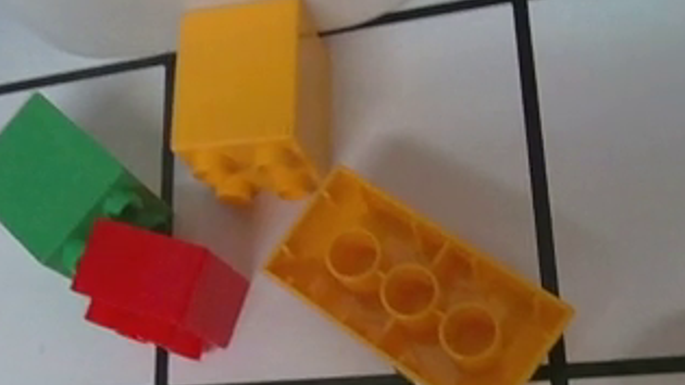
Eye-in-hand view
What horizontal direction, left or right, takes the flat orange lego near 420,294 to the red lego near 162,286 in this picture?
left
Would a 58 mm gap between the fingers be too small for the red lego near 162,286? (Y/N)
N.
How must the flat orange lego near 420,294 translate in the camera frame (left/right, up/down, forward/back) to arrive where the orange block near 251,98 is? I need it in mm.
left 38, up 47, forward 13
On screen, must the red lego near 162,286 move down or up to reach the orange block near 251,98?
up
